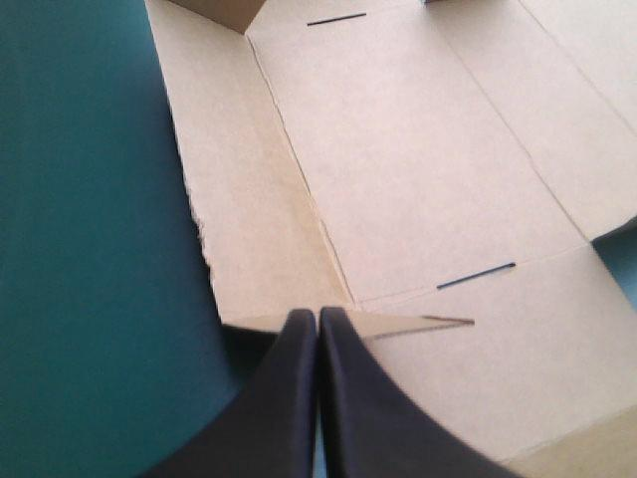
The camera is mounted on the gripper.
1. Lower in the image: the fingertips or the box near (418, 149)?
the fingertips
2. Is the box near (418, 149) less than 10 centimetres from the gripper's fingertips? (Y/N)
N
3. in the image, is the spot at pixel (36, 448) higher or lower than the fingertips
lower
